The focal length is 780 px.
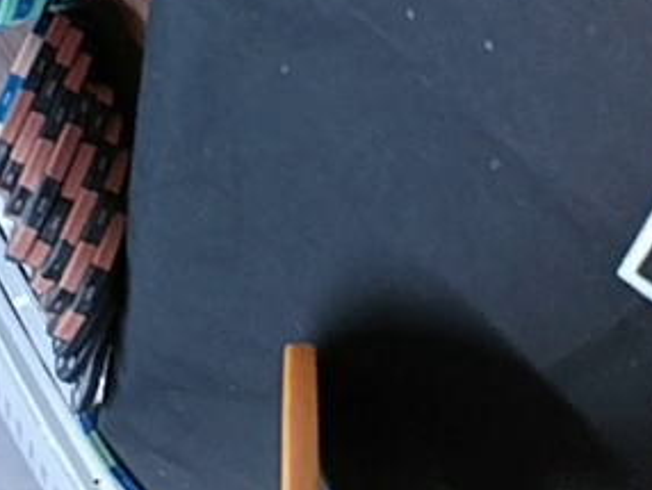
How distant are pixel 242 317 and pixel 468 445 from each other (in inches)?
1.67

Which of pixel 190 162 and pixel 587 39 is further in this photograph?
pixel 190 162

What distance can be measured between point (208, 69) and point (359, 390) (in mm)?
50

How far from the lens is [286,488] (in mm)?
90

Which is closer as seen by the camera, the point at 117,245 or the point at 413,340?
the point at 413,340

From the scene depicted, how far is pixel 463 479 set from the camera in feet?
0.332

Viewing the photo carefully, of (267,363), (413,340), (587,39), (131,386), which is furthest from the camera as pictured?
(131,386)

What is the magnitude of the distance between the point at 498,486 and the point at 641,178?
0.047 m

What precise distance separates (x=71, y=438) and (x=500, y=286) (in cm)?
20.9

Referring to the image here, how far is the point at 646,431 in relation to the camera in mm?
78

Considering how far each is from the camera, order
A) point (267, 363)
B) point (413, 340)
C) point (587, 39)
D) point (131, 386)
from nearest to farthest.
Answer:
point (587, 39), point (413, 340), point (267, 363), point (131, 386)

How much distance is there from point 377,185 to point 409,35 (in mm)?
20

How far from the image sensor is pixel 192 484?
15.8 cm

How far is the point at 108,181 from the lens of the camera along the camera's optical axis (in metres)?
0.138

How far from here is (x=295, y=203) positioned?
0.342 feet

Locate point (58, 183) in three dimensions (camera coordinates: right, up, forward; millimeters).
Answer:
(-49, 11, 136)

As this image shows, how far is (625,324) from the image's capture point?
0.249 ft

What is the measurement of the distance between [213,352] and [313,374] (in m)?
0.036

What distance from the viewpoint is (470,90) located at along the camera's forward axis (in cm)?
7.9

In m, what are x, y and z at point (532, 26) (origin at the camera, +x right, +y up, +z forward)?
(0.020, 0.021, 0.071)

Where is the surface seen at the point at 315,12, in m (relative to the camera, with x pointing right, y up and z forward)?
(-0.001, 0.027, 0.089)

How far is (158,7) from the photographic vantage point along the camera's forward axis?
10.9 centimetres

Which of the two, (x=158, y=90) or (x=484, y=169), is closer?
(x=484, y=169)
